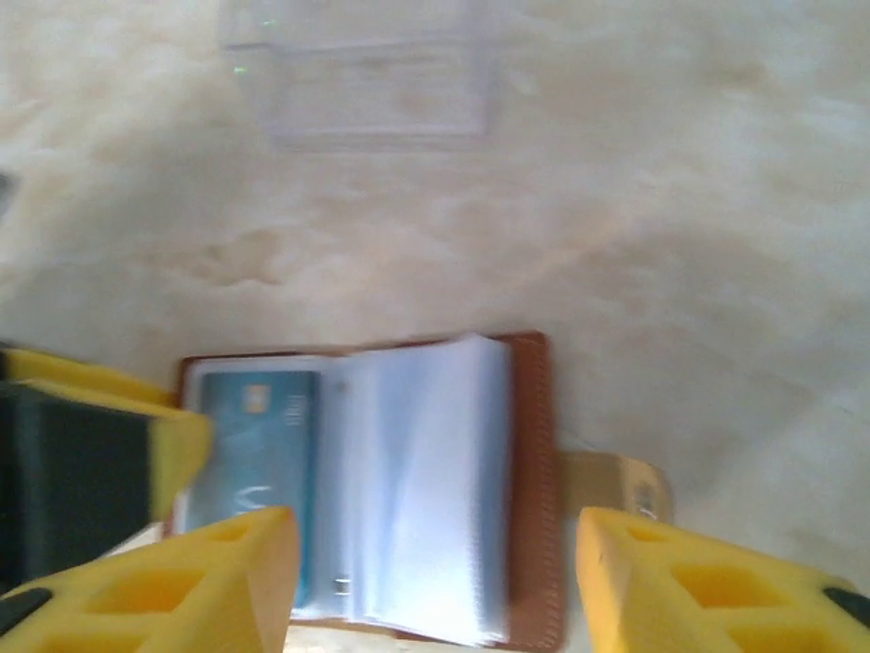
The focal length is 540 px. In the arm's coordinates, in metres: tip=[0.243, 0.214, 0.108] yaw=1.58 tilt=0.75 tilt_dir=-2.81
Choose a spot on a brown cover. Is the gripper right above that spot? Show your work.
Brown cover: pixel (536, 578)
Where the gripper would land: (512, 502)
Error right in the picture ~ 0.007 m
Error up in the picture ~ -0.023 m
Picture right, in the arm's axes = (cos(yaw), sin(yaw)) = (cos(1.58), sin(1.58)) = (-0.009, 1.000)
Picture up, in the arm's axes = (-sin(yaw), cos(yaw)) = (-1.000, -0.009)
Move = error right * picture right + error up * picture up = 0.007 * (-0.009, 1.000) + (-0.023) * (-1.000, -0.009) = (0.023, 0.007) m
Goal = tip + move = (0.243, 0.214) + (0.023, 0.007) = (0.266, 0.221) m
Distance to move = sqrt(0.023**2 + 0.007**2) = 0.024 m
Lined up (within 0.02 m)? 0.024 >= 0.02, so no
